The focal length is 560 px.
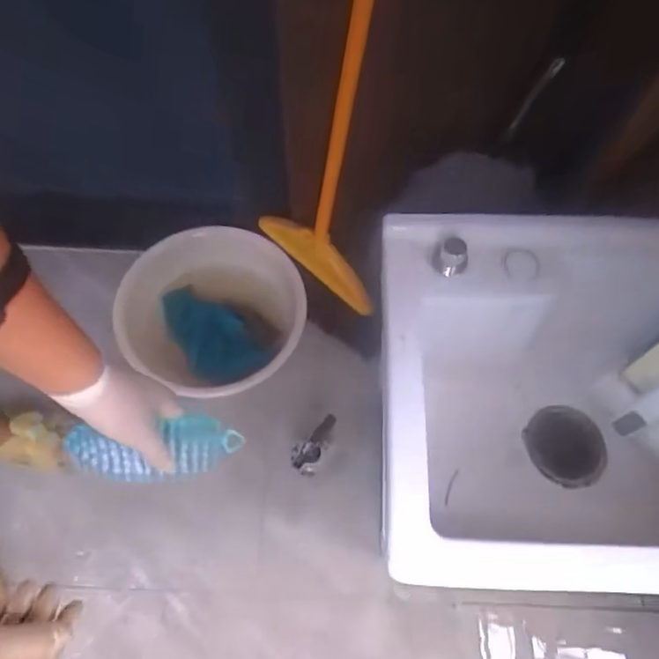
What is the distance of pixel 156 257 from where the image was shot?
94.5 cm

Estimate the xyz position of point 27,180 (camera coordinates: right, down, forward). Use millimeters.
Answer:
(-530, -262, 990)

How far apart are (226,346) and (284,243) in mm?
202

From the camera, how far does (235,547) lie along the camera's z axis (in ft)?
2.820

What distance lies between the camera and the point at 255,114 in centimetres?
85.6

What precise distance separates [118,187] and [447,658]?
0.932 m

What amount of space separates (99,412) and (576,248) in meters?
0.549

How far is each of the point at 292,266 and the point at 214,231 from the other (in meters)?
0.142

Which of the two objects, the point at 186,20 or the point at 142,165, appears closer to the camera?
the point at 186,20

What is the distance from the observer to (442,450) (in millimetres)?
749

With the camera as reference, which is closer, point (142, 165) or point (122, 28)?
point (122, 28)

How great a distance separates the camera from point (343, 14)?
64.5cm

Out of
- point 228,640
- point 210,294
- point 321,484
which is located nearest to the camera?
point 228,640

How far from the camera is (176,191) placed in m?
1.031

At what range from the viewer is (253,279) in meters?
0.975

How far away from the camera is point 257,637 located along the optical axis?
80.2 cm

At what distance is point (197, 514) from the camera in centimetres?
87.8

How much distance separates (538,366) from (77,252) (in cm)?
80.8

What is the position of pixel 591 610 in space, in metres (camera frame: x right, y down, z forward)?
(0.386, 0.415, 0.831)

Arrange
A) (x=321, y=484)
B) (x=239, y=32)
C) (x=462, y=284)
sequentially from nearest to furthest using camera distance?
(x=462, y=284) < (x=239, y=32) < (x=321, y=484)

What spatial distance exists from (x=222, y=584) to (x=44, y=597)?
431mm

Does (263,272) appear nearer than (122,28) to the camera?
No

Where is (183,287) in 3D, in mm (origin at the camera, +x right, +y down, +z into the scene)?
(-254, -73, 982)
